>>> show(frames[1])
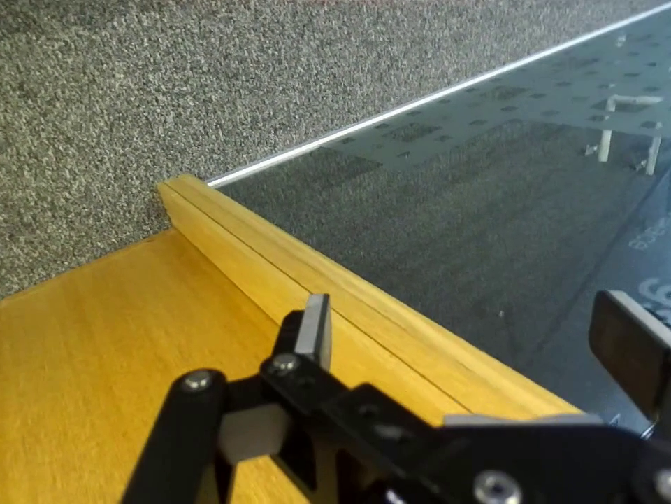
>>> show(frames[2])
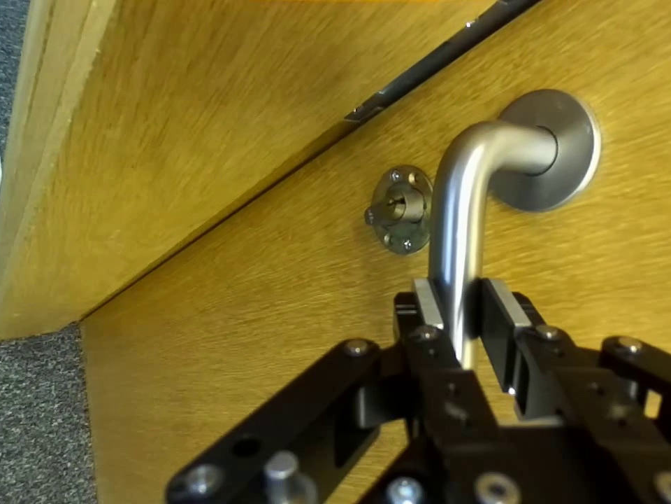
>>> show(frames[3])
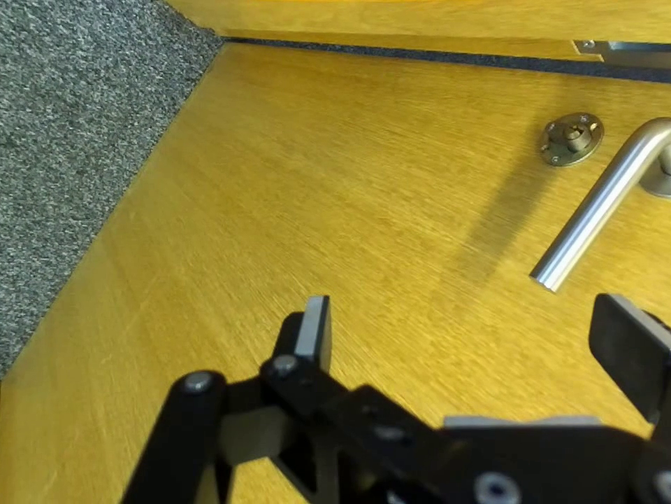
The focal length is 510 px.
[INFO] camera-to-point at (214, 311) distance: 0.660m
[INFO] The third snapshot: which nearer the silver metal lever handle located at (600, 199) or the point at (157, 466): the point at (157, 466)
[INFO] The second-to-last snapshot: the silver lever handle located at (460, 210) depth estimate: 0.161m
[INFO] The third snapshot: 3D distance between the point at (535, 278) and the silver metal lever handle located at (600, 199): 0.057m
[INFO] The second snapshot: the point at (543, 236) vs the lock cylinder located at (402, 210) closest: the point at (543, 236)
